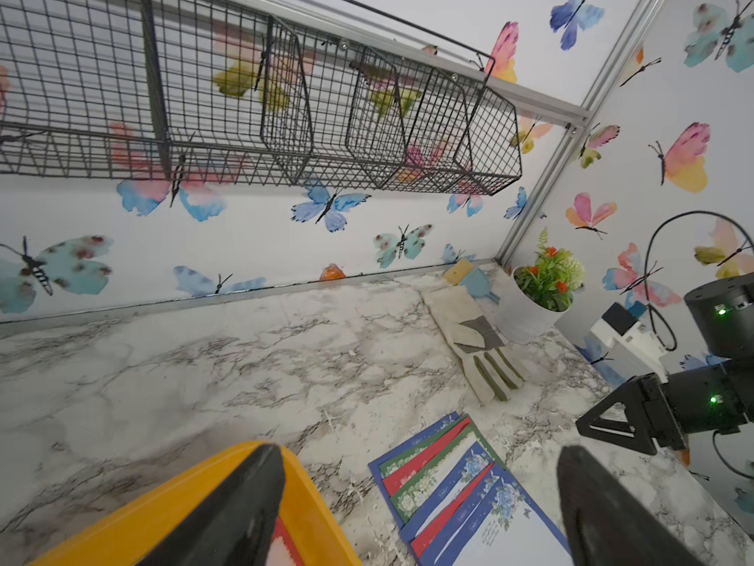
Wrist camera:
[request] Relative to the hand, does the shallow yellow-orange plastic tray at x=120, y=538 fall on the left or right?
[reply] Left for the shallow yellow-orange plastic tray at x=120, y=538.
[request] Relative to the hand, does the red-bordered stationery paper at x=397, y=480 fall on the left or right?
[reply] Left for the red-bordered stationery paper at x=397, y=480.
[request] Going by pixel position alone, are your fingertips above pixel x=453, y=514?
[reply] Yes.
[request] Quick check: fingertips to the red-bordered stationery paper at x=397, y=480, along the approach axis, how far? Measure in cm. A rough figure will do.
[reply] Roughly 22 cm.
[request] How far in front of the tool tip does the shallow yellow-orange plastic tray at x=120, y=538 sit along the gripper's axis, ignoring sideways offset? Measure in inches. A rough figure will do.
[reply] About 4 in along the axis.
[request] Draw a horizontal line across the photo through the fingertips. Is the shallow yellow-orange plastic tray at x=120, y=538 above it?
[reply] No.
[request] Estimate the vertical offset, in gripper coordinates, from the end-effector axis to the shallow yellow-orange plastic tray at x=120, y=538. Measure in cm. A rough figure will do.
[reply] Move the gripper 24 cm down.
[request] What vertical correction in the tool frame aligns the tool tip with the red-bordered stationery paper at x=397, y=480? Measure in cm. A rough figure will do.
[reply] It's 35 cm down in the gripper's frame.
